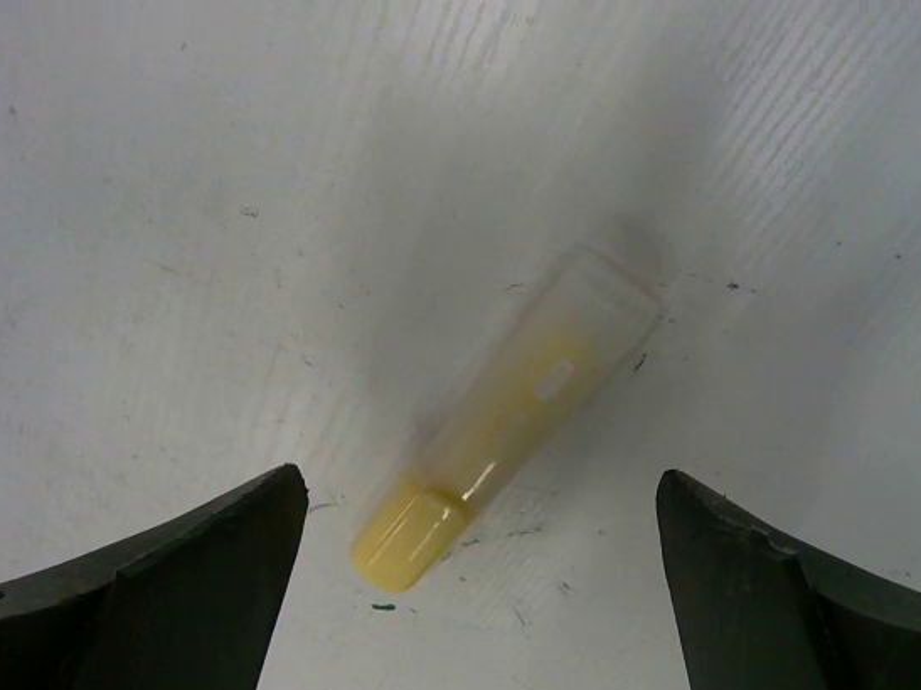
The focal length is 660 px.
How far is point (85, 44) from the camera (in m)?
0.143
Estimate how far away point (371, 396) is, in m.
0.183
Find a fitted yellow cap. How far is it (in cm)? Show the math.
Pixel: (415, 522)
Opposite edges: (376, 510), (436, 558)
Apparent size = √((436 − 376)² + (558 − 510)²) = 77 px
True size ≈ 2.2 cm
Distance = focal length × true size / apparent size = 660 × 2.2 / 77 = 18.9 cm
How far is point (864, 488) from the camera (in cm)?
18.3
